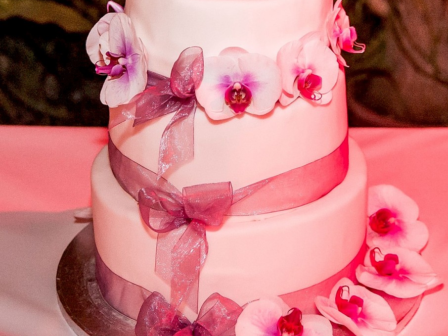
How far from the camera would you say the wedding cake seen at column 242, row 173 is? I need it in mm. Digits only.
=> 1088
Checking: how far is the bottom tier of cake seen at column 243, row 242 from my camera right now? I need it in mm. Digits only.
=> 1098
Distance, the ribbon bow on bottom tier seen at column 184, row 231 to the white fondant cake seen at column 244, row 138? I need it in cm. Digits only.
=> 10.6
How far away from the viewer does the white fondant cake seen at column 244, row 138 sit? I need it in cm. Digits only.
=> 108.0
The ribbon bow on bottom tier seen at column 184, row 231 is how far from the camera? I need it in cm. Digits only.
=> 109.8
